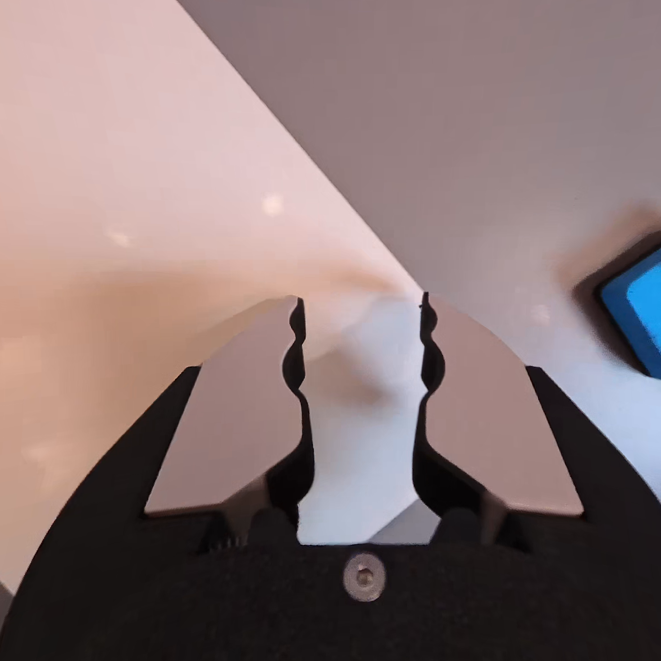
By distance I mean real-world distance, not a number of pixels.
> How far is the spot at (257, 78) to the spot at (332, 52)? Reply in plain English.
The spot at (332, 52) lies at a distance from the spot at (257, 78) of about 3.3 cm.
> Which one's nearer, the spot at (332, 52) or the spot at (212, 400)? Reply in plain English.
Of the spot at (332, 52) and the spot at (212, 400), nearest the camera position is the spot at (212, 400).
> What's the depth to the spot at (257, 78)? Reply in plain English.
The z-distance from the camera to the spot at (257, 78) is 15.3 cm.
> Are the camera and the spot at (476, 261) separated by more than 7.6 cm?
Yes.
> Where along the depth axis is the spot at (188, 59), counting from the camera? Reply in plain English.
The distance between the lens and the spot at (188, 59) is 15.4 cm.
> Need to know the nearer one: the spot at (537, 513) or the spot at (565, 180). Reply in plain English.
Looking at the spot at (537, 513) and the spot at (565, 180), the camera sits closer to the spot at (537, 513).
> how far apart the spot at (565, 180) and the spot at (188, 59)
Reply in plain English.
A straight line from the spot at (565, 180) to the spot at (188, 59) would be 16.6 cm long.
